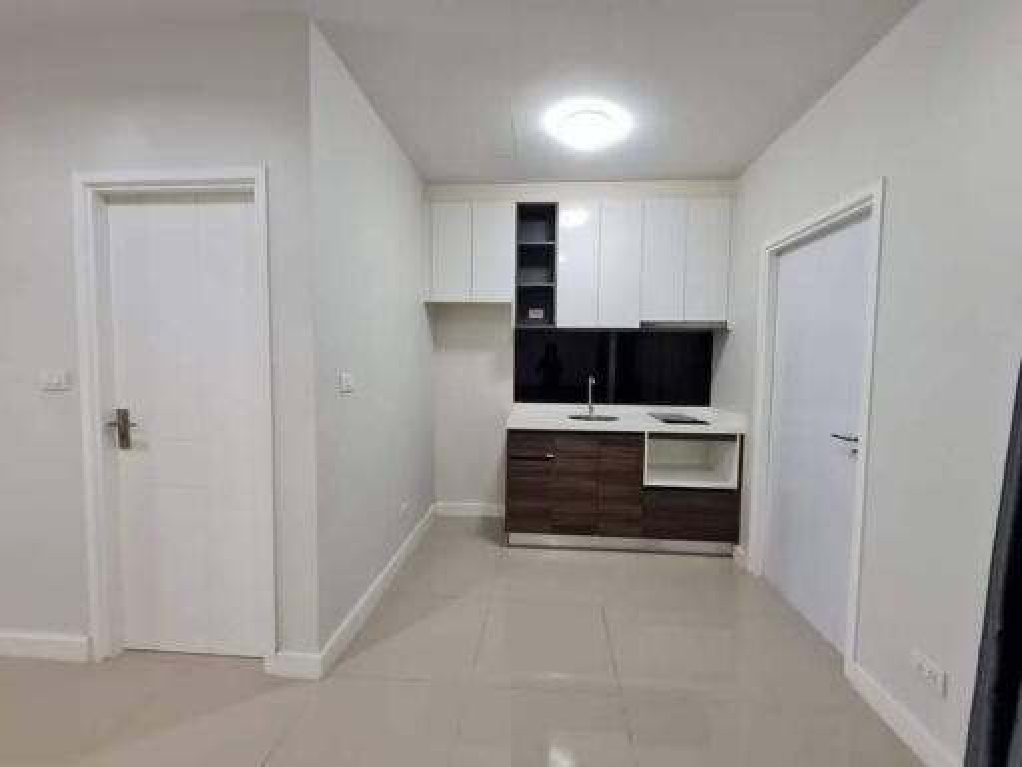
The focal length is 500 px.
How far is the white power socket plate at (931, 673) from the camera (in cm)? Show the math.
Edges: (912, 654), (947, 688)
Physical size ≈ 16.3 cm
Size in pixels = √((947 − 912)² + (688 − 654)²) = 49 px
Depth = focal length × physical size / size in pixels = 500 × 16.3 / 49 = 166.3 cm
